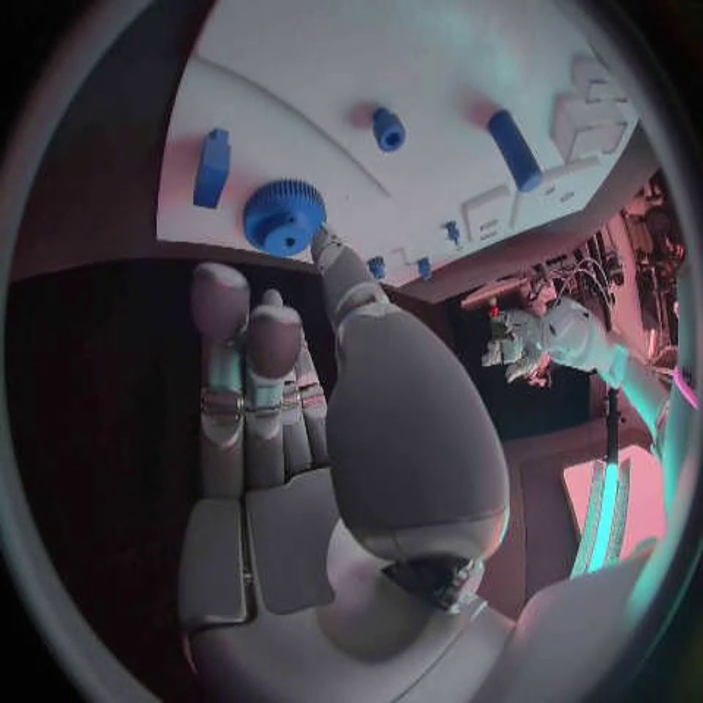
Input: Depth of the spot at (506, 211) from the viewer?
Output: Around 16.2 cm.
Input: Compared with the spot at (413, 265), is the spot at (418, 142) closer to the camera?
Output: Yes.
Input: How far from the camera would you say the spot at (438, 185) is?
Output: Around 12.7 cm.
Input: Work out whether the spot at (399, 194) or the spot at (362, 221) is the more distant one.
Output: The spot at (362, 221), by depth.
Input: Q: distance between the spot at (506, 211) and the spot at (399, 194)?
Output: Looks like 14.9 cm.
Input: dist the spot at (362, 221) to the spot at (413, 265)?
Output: ~17.0 cm
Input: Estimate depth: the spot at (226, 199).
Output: Around 9.7 cm.
